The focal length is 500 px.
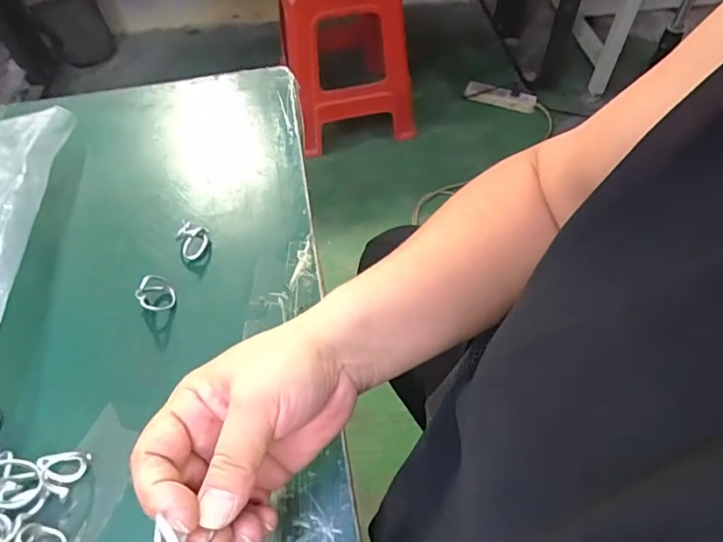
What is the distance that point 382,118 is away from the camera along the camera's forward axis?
1524mm

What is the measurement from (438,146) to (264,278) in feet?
4.161

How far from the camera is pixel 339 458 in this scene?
0.963 feet

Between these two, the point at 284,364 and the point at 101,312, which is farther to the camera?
the point at 101,312

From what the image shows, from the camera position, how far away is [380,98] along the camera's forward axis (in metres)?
1.474

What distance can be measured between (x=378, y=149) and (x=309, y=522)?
1378mm

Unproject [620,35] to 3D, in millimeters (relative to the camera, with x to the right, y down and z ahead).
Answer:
(871, -794, 1692)

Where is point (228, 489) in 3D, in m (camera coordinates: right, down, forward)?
(-0.057, 0.093, 0.213)

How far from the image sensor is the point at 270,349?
9.65 inches

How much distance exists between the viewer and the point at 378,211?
4.684 ft

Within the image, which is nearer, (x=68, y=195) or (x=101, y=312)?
(x=101, y=312)

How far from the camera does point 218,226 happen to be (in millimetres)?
400

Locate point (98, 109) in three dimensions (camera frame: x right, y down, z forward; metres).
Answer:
(-0.258, -0.158, 0.493)

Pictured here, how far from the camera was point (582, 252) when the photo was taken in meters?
0.211

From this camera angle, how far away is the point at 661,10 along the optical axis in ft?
6.194

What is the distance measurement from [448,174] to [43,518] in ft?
4.481

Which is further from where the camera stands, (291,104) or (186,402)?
(291,104)

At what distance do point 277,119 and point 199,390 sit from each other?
0.310 m

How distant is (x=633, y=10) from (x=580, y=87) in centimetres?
29.1

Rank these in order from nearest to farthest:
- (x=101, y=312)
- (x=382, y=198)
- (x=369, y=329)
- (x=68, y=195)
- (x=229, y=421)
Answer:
(x=229, y=421) < (x=369, y=329) < (x=101, y=312) < (x=68, y=195) < (x=382, y=198)

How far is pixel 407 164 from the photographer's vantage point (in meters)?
1.481

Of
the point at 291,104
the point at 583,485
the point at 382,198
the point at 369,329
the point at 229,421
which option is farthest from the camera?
the point at 382,198

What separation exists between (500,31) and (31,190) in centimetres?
231.7
